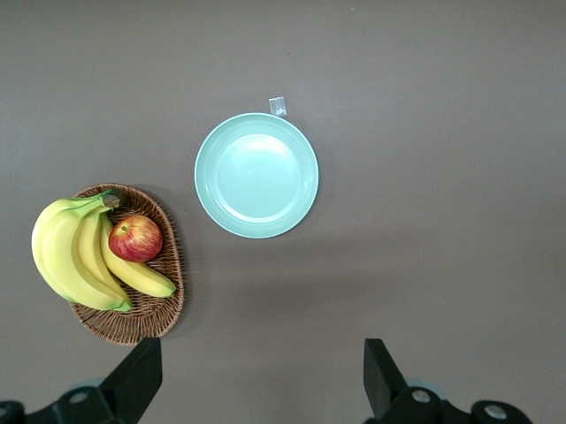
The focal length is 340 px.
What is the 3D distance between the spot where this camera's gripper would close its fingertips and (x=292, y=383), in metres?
0.513

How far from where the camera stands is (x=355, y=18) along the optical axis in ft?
1.694

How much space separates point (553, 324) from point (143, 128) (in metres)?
0.757

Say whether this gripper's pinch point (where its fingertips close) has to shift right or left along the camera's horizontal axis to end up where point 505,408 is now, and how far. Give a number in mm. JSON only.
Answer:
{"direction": "right", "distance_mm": 71}

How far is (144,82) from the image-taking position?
21.57 inches

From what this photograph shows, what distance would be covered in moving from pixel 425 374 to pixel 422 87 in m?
0.487

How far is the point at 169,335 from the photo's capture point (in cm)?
61.5

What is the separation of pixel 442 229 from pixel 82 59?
64.5 cm

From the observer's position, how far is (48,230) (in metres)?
0.472

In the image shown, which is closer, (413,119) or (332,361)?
(413,119)

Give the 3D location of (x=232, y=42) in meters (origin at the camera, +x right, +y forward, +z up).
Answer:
(-0.084, 0.531, 0.270)

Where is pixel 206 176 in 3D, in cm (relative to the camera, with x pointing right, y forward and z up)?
(-12.7, 54.9, 6.3)

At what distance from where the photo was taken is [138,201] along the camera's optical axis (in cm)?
55.1

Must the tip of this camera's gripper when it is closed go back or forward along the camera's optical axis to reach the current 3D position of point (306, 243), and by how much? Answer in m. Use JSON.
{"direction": "forward", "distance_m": 0.410}

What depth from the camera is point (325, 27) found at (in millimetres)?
521

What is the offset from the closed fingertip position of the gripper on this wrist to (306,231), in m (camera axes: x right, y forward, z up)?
(0.045, 0.407, 0.036)

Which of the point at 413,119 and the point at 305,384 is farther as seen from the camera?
the point at 305,384

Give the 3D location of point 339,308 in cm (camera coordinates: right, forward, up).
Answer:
(9.2, 58.9, -16.0)

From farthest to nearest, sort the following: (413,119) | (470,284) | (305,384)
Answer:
(305,384)
(470,284)
(413,119)

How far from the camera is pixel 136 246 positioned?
1.678ft

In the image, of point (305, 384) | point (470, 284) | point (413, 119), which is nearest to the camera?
point (413, 119)

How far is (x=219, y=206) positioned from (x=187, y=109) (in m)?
0.163

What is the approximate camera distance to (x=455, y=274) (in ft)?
1.866

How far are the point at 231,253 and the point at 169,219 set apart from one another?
12.0cm

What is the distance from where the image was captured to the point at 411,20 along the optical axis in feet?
1.680

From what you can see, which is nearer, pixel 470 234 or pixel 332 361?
pixel 470 234

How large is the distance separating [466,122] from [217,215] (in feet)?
1.375
